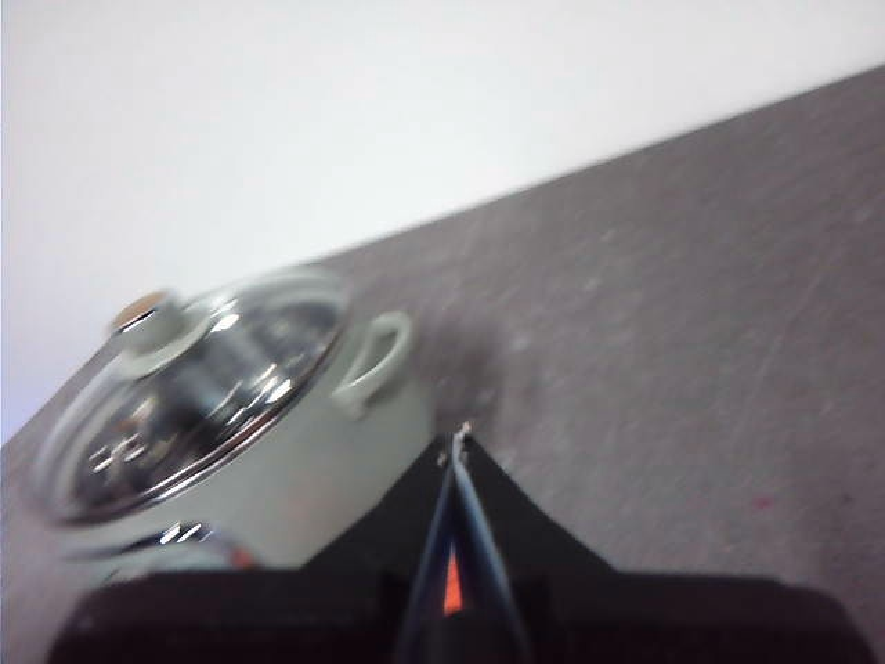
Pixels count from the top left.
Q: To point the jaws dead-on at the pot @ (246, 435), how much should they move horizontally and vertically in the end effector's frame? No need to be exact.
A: 11 cm left; 10 cm down
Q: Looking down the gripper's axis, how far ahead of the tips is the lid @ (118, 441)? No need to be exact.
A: 29 cm
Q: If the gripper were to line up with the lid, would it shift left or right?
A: Left
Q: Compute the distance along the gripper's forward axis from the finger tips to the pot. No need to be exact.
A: 17 cm
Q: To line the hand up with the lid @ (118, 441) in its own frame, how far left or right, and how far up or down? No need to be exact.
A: 25 cm left; 17 cm down
